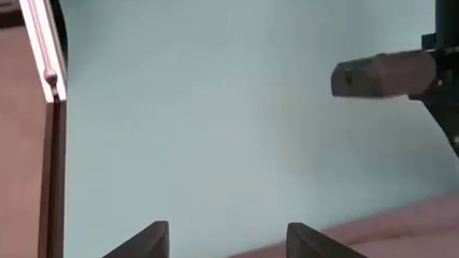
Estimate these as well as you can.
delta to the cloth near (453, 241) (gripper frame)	Right: 0.168 m, down: 0.068 m, forward: 0.110 m.
